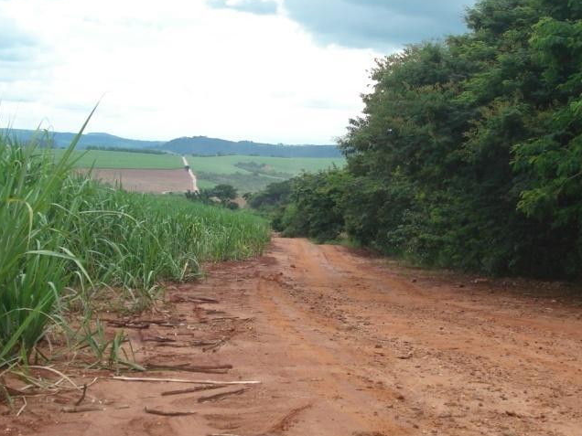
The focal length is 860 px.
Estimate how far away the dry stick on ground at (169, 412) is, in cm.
534.8
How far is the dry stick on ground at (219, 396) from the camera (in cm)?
584.6
